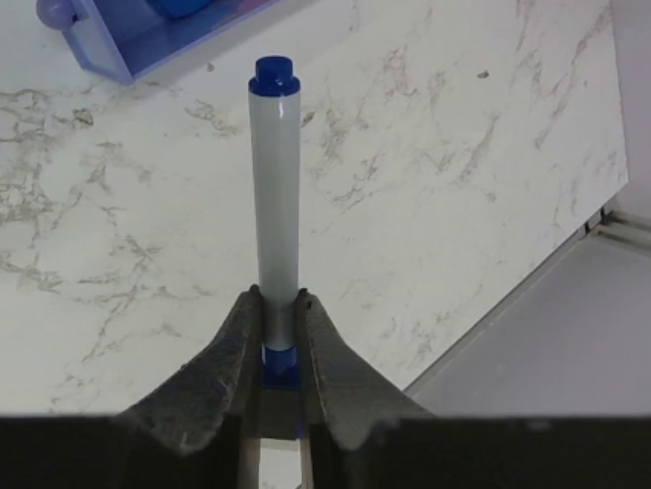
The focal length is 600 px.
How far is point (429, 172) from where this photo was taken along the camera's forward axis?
0.496 meters

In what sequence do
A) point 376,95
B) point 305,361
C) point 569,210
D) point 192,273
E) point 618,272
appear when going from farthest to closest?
point 618,272
point 569,210
point 376,95
point 192,273
point 305,361

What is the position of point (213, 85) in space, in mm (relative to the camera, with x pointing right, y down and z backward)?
(-69, -99, -364)

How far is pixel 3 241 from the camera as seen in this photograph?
0.320 meters

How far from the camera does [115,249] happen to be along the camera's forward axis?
35.9 cm

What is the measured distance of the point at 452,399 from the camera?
62.2 cm

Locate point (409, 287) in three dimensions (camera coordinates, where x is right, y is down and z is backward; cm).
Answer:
(7.2, 3.7, -52.4)

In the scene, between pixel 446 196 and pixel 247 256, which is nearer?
pixel 247 256

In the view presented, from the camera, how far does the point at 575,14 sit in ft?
1.788

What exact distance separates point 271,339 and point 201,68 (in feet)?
0.831

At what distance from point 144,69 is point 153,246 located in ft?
0.448

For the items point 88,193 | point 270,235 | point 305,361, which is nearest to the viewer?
point 305,361

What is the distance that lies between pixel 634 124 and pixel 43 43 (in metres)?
0.576

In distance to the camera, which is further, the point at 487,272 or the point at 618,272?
the point at 618,272

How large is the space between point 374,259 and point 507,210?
0.160 meters

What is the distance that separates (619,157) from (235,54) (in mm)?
472

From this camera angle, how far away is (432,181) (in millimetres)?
502

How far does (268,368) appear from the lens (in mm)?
139

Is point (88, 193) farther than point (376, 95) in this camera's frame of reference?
No

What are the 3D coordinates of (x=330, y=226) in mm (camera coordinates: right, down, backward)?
(3, -14, -452)

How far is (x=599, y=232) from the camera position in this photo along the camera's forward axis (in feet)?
2.358

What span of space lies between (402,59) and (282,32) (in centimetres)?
10.5

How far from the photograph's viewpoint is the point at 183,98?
1.165ft
